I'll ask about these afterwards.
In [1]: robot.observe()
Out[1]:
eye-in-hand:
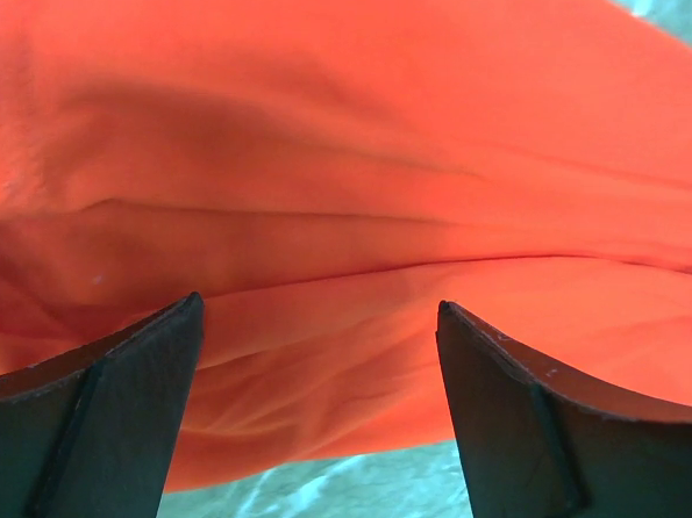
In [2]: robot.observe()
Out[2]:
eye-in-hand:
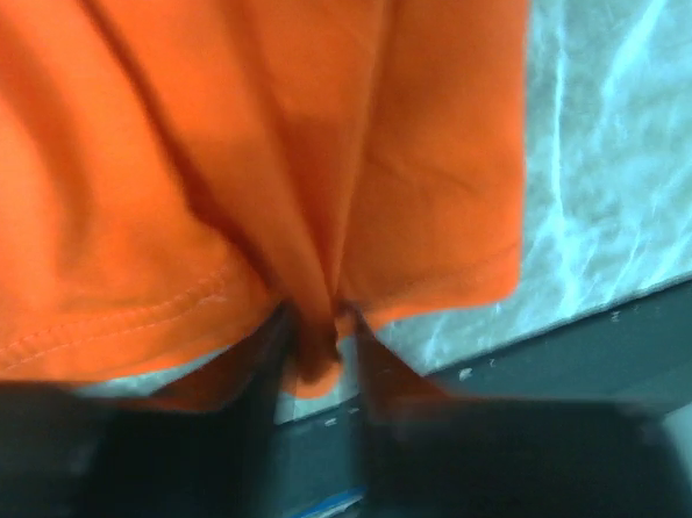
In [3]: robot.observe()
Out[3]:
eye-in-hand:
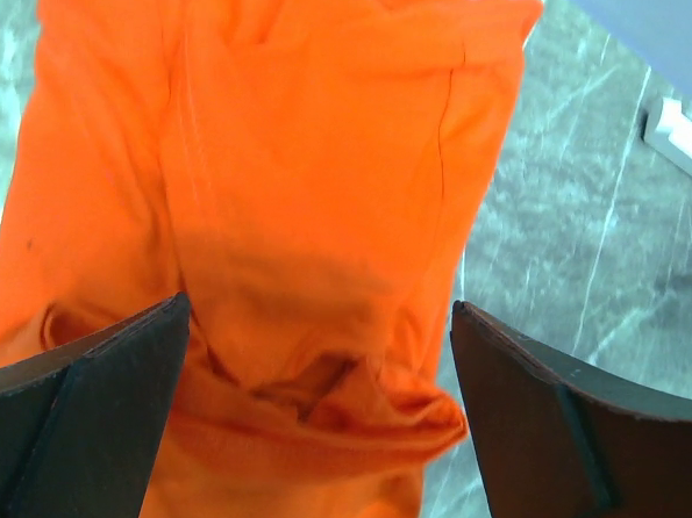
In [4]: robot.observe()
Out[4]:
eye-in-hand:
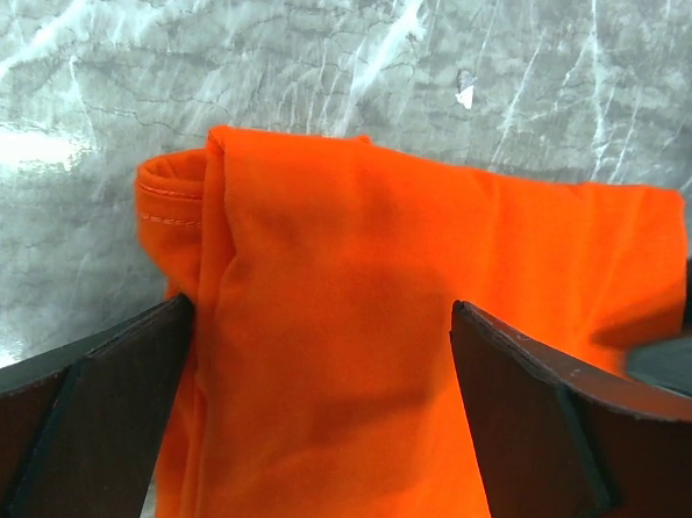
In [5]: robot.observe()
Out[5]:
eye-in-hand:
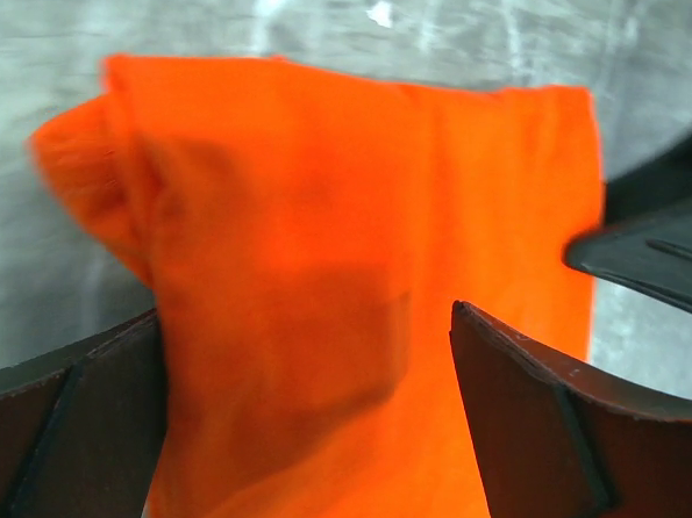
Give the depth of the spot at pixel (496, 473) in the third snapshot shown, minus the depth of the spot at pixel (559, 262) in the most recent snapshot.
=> -4.6 in
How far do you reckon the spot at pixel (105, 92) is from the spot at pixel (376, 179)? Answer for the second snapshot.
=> 2.8 in
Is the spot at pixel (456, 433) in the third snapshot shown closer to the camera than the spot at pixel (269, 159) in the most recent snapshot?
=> No
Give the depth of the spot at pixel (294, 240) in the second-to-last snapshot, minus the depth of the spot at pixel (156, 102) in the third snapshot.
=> -1.6 in
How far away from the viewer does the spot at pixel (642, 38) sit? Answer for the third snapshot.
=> 14.8 in
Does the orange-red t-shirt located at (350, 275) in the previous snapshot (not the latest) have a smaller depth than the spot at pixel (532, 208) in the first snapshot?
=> Yes
